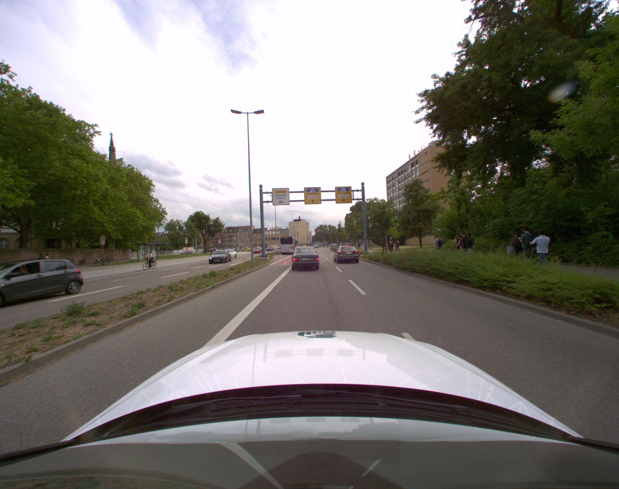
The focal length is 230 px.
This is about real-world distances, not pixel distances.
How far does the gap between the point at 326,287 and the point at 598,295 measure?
6.37 metres

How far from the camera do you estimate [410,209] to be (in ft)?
119

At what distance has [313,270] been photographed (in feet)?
44.8

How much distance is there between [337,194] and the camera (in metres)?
24.3

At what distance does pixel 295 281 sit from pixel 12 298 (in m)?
9.15

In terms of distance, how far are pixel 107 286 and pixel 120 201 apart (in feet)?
83.9

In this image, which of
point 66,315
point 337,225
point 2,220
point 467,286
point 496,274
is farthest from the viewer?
point 337,225

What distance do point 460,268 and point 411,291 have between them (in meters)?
1.76

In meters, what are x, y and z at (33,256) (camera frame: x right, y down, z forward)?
(-28.76, 1.30, 23.77)

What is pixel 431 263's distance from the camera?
935 cm

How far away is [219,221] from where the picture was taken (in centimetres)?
6163

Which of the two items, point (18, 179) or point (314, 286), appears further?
point (18, 179)

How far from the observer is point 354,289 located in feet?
25.3

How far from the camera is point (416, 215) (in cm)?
3554

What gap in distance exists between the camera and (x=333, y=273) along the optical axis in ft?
38.9

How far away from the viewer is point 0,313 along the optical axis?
6.42m

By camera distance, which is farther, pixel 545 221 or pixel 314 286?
pixel 545 221

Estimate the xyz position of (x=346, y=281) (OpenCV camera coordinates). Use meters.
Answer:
(1.33, 1.53, 9.39)

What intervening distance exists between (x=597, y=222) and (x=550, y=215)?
70.9 inches

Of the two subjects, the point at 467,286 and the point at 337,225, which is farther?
the point at 337,225

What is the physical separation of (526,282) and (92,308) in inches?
411

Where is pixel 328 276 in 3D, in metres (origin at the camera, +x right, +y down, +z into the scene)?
(0.73, 1.56, 11.08)

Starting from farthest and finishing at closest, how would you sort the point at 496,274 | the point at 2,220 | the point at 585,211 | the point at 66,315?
1. the point at 2,220
2. the point at 585,211
3. the point at 496,274
4. the point at 66,315
